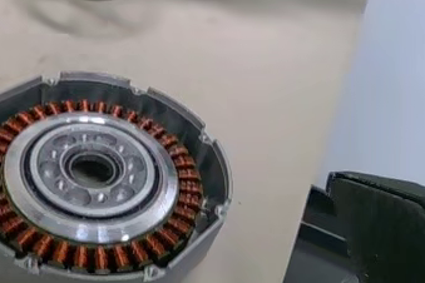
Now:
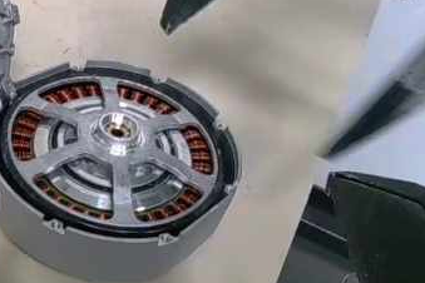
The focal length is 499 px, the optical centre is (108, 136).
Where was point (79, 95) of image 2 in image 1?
[54, 112]
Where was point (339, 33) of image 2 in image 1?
[325, 28]
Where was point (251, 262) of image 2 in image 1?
[251, 278]
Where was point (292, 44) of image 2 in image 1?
[278, 42]
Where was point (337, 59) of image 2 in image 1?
[325, 55]
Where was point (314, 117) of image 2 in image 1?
[306, 117]
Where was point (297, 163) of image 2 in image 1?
[293, 167]
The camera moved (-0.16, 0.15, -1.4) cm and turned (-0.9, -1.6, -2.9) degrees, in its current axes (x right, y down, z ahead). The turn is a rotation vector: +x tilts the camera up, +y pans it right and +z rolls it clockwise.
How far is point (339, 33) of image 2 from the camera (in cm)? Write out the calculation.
In image 1: (325, 28)
Lens distortion: small
Corrected for the turn = (325, 28) rotated by (0.9, 1.6, 2.9) degrees = (348, 30)
Parallax in x = 348 − 339 = 9 px, too small to triangulate
Depth by eye ≈ 29.4 cm
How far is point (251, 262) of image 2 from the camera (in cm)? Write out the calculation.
In image 1: (251, 278)
Lens distortion: small
Corrected for the turn = (251, 278) rotated by (0.9, 1.6, 2.9) degrees = (258, 278)
Parallax in y = 278 − 262 = 16 px
Pixels from centre = 278 − 136 = 142 px
Depth = (focal length × move down − pixels from centre × move ahead) / parallax = (499 × 0.15 − 142 × (-1.4)) / 16 = (74.85 − (-198.8)) / 16 = 273.65 / 16 = 17.1 cm
